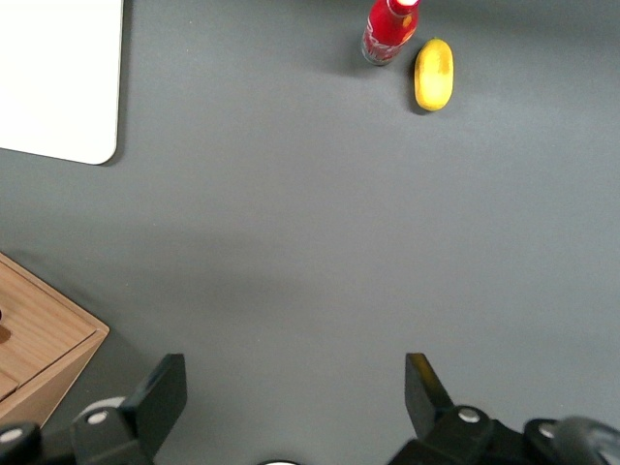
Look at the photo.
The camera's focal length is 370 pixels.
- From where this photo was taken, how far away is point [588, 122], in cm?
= 51.1
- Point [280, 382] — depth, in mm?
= 617
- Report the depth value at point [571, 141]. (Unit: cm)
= 51.7
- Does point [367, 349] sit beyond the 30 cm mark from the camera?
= Yep
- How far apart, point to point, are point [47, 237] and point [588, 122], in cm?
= 81.1
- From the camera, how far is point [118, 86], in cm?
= 51.9
